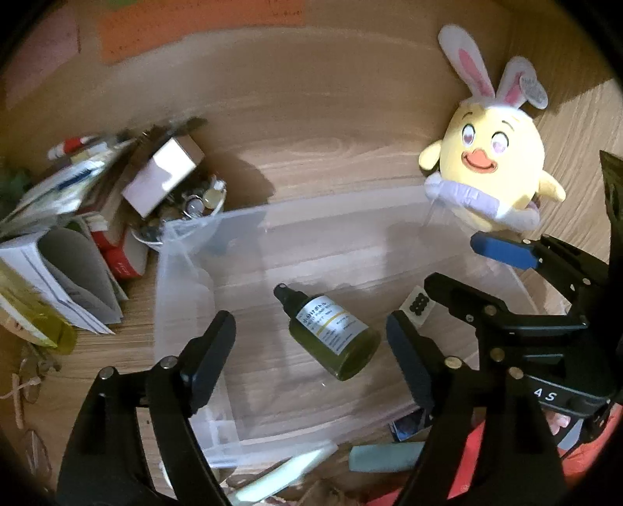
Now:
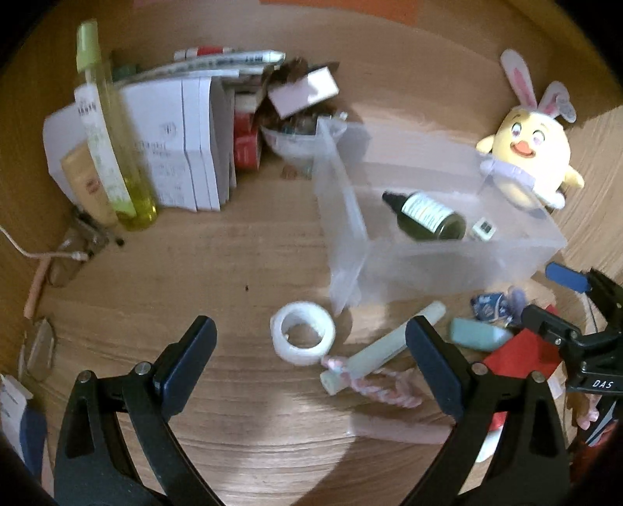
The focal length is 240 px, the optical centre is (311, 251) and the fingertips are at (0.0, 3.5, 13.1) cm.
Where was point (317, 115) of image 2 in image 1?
[185, 198]
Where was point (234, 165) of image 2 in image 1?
[116, 279]
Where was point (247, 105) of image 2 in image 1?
[98, 225]
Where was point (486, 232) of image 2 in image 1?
[417, 315]
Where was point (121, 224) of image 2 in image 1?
[53, 349]
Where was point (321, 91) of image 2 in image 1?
[175, 173]
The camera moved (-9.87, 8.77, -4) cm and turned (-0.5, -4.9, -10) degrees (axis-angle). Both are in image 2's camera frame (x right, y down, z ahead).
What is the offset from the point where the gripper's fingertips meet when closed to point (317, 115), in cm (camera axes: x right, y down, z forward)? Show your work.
In image 1: (185, 198)
Lens distortion: too large to triangulate
Estimated depth ≈ 25.0 cm
Right of the camera ≈ 0.7 cm
Down from the camera ≈ -16.0 cm
From the fingertips = (right, down, depth) - fingertips = (0.7, -16.0, 25.0) - (0.0, 3.5, 13.1) = (0.7, -19.5, 11.9) cm
Is that point where the fingertips would close? no
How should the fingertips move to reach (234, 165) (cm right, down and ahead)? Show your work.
In image 1: (116, 279)
Lens distortion: too large to triangulate
Estimated depth ≈ 24.7 cm
Right of the camera ≈ -8.5 cm
Down from the camera ≈ -9.7 cm
From the fingertips = (right, down, depth) - fingertips = (-8.5, -9.7, 24.7) - (0.0, 3.5, 13.1) = (-8.5, -13.2, 11.6) cm
Is that point where the fingertips would close? no
